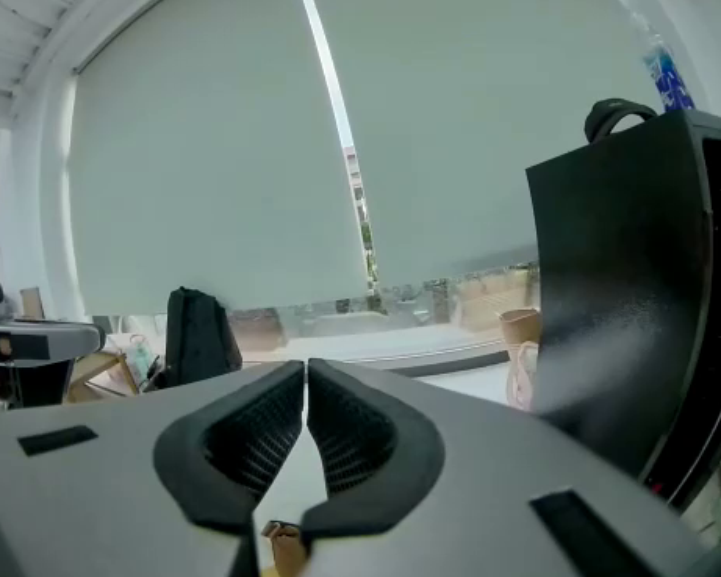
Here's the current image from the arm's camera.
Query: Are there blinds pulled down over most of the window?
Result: Yes, they are.
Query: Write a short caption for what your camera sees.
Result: Robot gripper facing a shaded office window
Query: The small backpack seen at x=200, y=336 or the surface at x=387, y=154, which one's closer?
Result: The surface at x=387, y=154.
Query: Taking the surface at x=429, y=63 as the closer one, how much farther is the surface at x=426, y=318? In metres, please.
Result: Approx. 0.459 metres.
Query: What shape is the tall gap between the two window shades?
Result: A long, narrow strip
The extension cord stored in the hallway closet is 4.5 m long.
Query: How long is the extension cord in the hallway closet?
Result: The extension cord is 4.5 m long.
